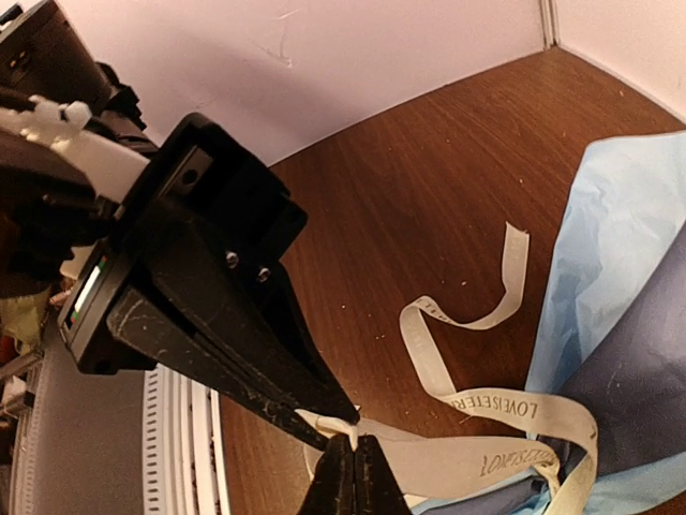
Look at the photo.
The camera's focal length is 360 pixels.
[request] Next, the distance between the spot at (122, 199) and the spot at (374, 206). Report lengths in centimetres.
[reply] 36.4 centimetres
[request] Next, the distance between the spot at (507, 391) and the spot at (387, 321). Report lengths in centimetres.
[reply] 14.8 centimetres
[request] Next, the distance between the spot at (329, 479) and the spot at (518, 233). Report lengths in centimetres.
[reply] 34.2 centimetres
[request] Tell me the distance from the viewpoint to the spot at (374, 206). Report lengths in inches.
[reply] 17.8 inches
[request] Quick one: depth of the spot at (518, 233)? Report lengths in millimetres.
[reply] 350 millimetres
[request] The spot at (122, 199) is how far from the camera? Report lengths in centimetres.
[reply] 10.8 centimetres
